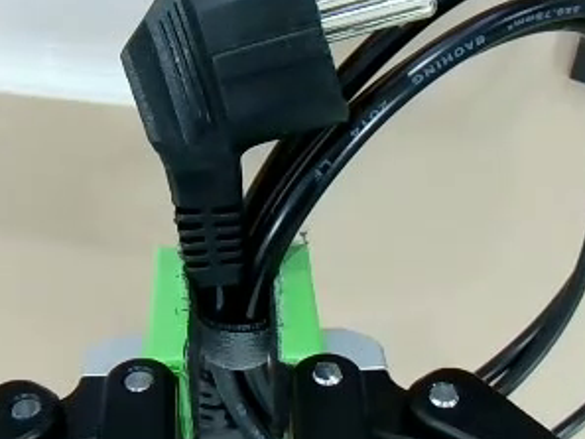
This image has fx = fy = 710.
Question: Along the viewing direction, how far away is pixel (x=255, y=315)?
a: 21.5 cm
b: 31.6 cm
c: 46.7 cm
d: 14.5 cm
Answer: d

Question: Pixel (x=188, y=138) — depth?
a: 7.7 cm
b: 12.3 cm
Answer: b

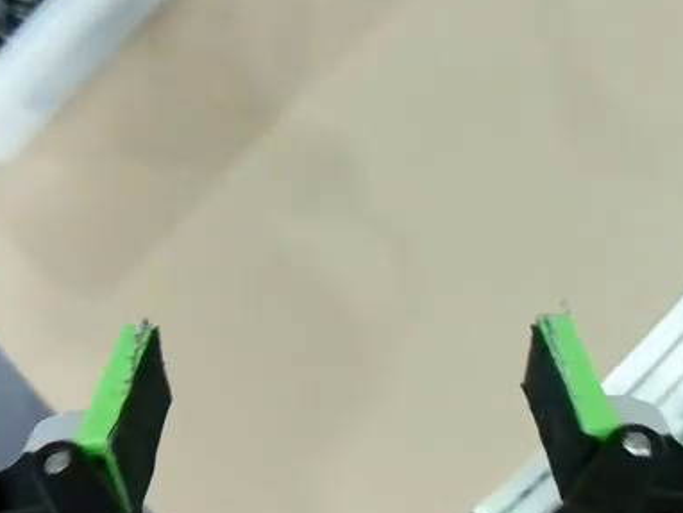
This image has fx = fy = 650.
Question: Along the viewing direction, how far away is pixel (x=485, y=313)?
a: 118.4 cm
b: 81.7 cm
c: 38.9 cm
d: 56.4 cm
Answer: c

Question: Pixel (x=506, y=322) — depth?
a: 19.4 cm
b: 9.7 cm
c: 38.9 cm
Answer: c

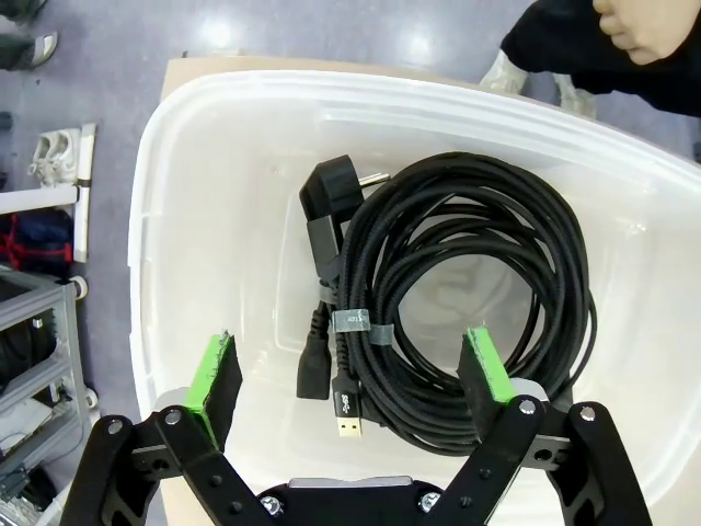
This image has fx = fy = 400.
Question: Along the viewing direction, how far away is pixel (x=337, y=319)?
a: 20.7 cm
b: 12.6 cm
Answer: a

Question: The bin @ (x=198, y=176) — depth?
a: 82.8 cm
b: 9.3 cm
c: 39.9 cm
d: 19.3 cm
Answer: d

